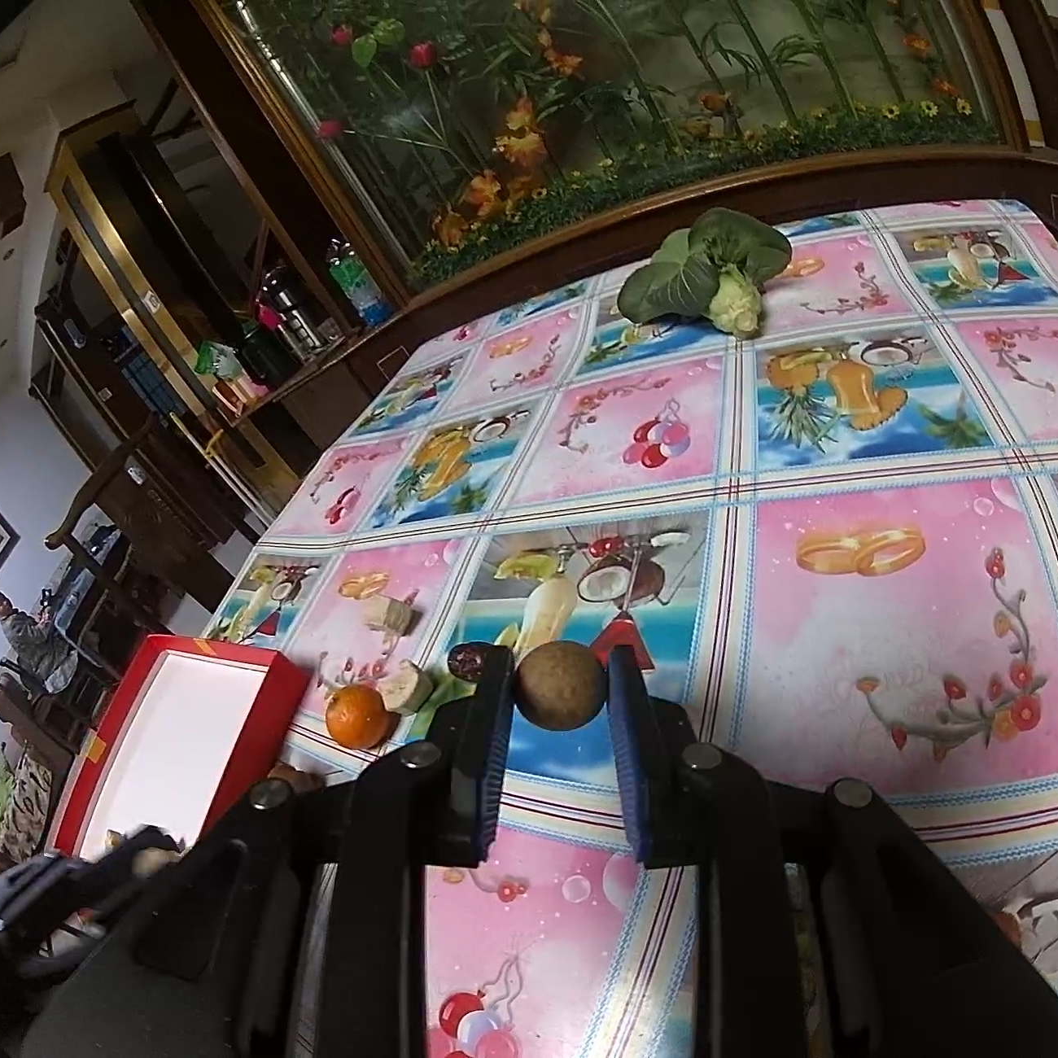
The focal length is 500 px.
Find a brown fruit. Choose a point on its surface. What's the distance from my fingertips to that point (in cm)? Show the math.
Where the fingertips would meet: at (560, 674), depth ≈ 12.9 cm
Brown fruit: at (559, 677), depth ≈ 11.3 cm
Forward = object depth − fingertip depth = 11.3 − 12.9 = -1.6 cm
Right of the fingertips ≈ 0.0 cm
Down from the fingertips ≈ -0.4 cm
Straight-line distance = √(forward² + right² + down²) = √((-1.6)² + 0.0² + (-0.4)²) = 1.6 cm
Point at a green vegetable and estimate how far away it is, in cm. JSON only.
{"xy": [708, 269], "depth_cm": 30.2}
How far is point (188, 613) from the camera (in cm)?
268.9
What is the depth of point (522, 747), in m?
0.181
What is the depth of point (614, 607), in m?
0.210
